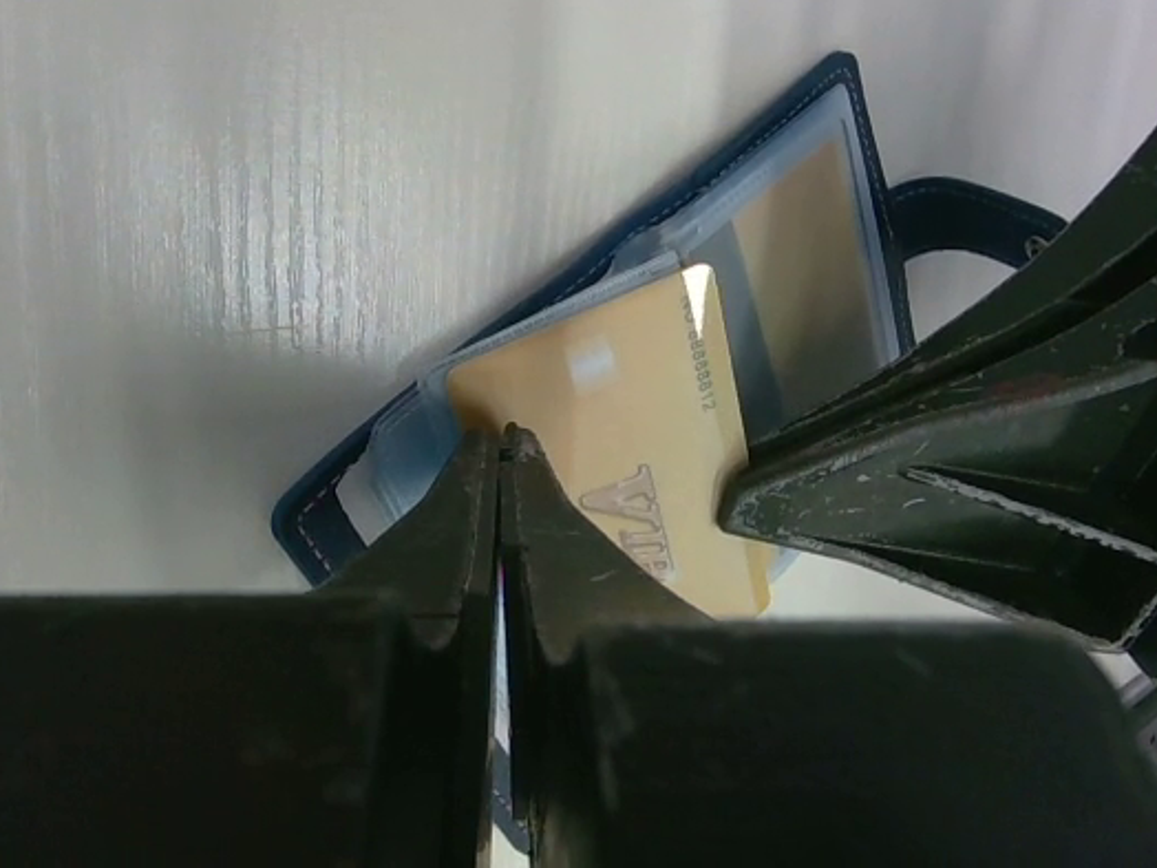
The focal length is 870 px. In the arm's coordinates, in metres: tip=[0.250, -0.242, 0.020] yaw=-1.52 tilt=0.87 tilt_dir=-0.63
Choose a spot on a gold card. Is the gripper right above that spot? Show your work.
Gold card: pixel (623, 392)
Where the gripper would land: (470, 436)
Gap right in the image ≈ 0.026 m
Gap up in the image ≈ 0.007 m
Image right, in the arm's axes = (cos(yaw), sin(yaw)) = (cos(-1.52), sin(-1.52)) = (0.051, -0.999)
Image up, in the arm's axes = (-sin(yaw), cos(yaw)) = (0.999, 0.051)
Move = gap right × image right + gap up × image up = 0.026 × (0.051, -0.999) + 0.007 × (0.999, 0.051) = (0.008, -0.026) m
New position = tip + move = (0.250, -0.242) + (0.008, -0.026) = (0.258, -0.268) m
Length of the move = √(0.008² + (-0.026)²) = 0.027 m
Lined up (within 0.02 m)? 0.027 ≥ 0.02, so no
